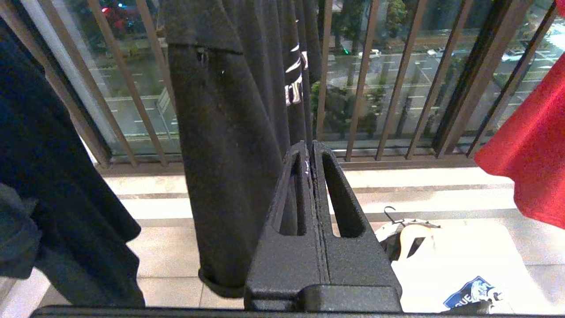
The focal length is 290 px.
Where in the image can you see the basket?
(389, 230)

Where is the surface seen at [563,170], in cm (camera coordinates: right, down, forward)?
(57.1, 1.8, 57.6)

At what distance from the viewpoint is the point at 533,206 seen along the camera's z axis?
635 millimetres

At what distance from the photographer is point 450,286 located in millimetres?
828

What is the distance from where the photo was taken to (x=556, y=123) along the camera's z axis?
0.57 metres

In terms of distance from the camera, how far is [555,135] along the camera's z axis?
576 mm

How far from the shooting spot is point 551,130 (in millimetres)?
585

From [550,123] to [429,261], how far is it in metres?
0.51

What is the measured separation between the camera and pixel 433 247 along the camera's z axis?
0.91 metres

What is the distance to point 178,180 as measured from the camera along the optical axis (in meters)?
1.36

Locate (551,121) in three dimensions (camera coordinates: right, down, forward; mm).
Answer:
(552, -83, 581)

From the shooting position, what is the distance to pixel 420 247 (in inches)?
36.56
